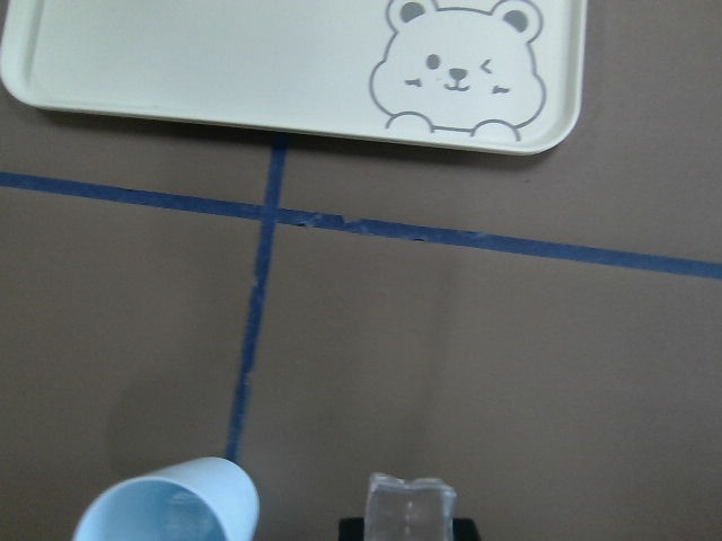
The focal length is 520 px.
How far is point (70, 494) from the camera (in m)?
0.32
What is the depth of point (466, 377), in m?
0.32
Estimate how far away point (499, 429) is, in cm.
31.5
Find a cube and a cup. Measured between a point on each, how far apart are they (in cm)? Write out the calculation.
Cube: pixel (413, 508), depth ≈ 15.3 cm
Cup: pixel (168, 508), depth ≈ 30.3 cm
Difference across the image ≈ 14.5 cm
Depth difference = 30.3 − 15.3 = 15.0 cm
Total distance = √(difference across the image² + depth difference²) = √(14.5² + 15.0²) = 20.9 cm
